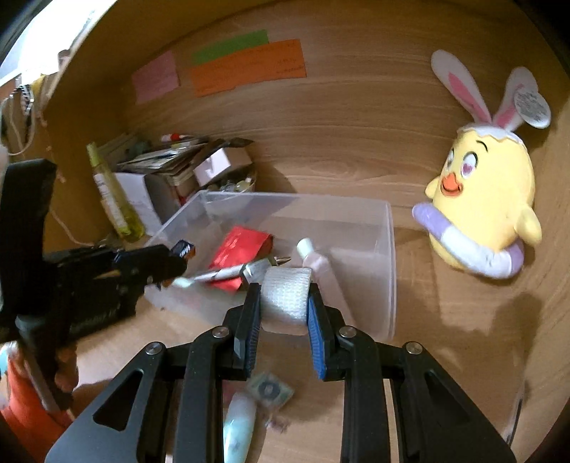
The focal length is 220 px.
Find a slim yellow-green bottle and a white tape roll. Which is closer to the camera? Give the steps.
Slim yellow-green bottle: pixel (125, 219), depth ≈ 34.8 cm
White tape roll: pixel (284, 286), depth ≈ 11.4 cm
Depths: 11.4 < 34.8
Closer to the camera: white tape roll
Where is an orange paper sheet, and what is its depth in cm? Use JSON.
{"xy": [278, 60], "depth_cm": 24.7}
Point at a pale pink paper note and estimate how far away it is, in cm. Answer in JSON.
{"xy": [155, 79], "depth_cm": 31.1}
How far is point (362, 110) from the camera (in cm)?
26.0
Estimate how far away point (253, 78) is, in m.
0.277
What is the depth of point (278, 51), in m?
0.237
